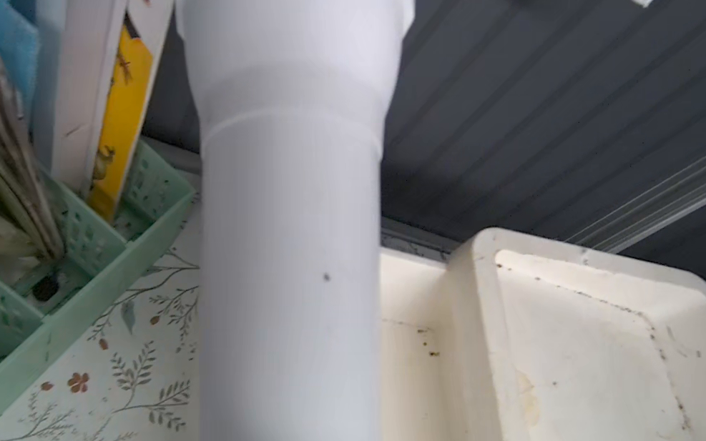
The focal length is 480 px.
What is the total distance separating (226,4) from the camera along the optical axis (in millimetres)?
87

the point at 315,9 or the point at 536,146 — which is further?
the point at 536,146

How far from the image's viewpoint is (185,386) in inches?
15.57

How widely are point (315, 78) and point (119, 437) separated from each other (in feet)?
1.193

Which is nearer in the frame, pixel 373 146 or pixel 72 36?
pixel 373 146

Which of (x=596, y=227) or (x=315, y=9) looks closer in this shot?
(x=315, y=9)

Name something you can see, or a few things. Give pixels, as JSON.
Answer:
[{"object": "white microphone", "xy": [287, 316]}]

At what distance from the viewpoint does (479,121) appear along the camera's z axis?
58.4 cm

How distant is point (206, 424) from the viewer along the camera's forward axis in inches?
2.72

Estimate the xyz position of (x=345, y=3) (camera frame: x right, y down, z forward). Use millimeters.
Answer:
(-2, -34, 89)

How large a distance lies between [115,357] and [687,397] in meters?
0.423

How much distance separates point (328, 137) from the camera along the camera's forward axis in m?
0.083

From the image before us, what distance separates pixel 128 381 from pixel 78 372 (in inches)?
1.60

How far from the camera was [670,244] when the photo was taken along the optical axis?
701 millimetres

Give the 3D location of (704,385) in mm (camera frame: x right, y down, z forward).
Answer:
(226, 105, 344)

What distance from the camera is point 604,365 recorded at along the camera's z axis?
12.59 inches

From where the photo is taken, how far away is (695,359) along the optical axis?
35.2 cm

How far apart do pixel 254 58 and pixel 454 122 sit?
1.700 feet
